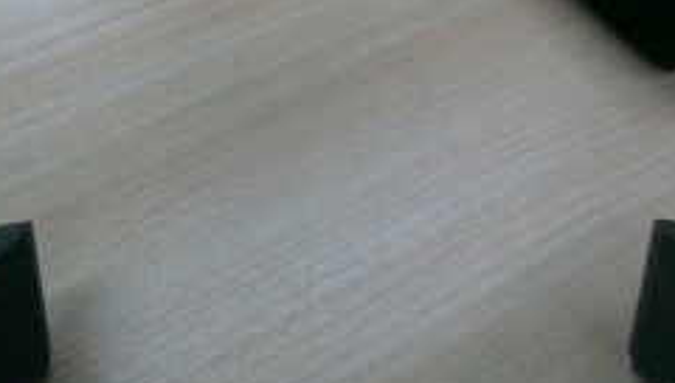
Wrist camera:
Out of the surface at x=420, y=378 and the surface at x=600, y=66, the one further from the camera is the surface at x=600, y=66.
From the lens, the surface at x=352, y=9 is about 5.3 inches away.
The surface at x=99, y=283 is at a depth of 4.0 inches.
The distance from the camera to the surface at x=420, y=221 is 4.4 inches.
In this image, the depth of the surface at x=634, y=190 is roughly 4.7 inches.
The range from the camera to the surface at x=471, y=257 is 4.3 inches.
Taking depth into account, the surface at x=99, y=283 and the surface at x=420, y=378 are 2.2 inches apart.
